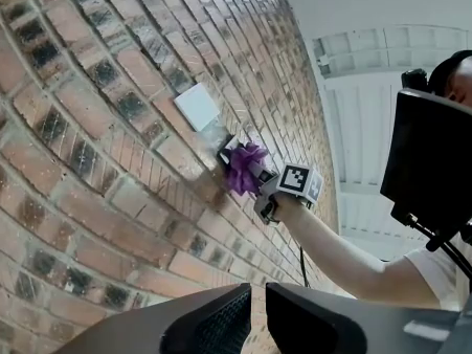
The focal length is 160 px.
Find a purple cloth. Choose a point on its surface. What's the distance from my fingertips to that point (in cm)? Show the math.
Where the fingertips would meet: pixel (264, 270), depth ~ 11.0 cm
Purple cloth: pixel (241, 180), depth ~ 42.8 cm
Ahead = object depth - fingertip depth = 42.8 - 11.0 = 31.8 cm
Right of the fingertips ~ -4.2 cm
Down from the fingertips ~ -10.1 cm
Straight-line distance = sqrt(ahead**2 + right**2 + down**2) = sqrt(31.8**2 + (-4.2)**2 + (-10.1)**2) = 33.6 cm
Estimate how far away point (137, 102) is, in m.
0.230
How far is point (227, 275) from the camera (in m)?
0.470
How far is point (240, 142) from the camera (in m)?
0.454
